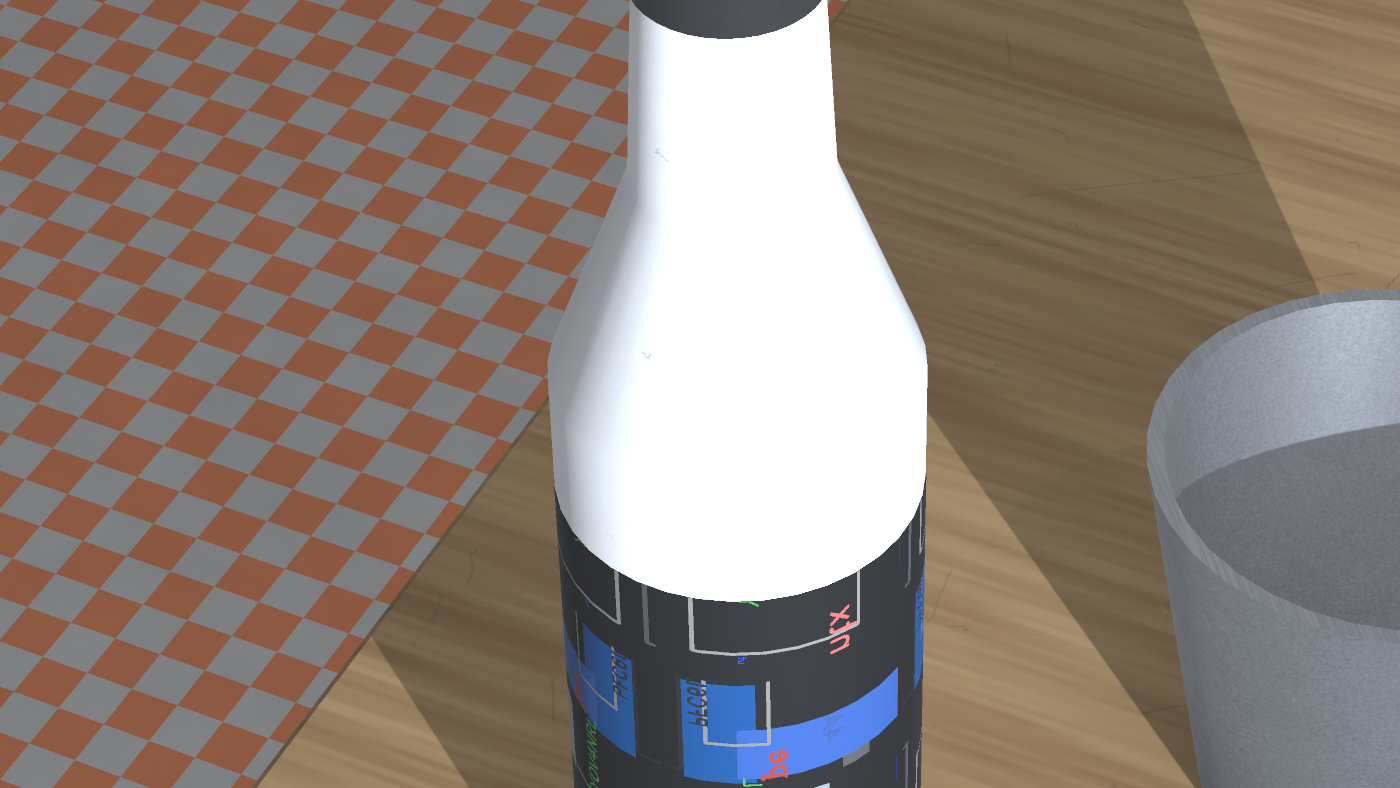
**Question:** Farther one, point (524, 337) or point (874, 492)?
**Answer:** point (524, 337)

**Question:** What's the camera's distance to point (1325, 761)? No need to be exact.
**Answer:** about 72 centimetres

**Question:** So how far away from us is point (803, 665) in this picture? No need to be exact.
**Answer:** about 66 centimetres

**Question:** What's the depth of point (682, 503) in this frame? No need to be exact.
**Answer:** about 64 centimetres

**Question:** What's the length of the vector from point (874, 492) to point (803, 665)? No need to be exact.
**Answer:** about 3 centimetres

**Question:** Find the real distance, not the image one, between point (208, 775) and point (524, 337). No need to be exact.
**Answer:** about 35 centimetres

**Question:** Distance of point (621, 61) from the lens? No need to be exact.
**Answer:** about 241 centimetres

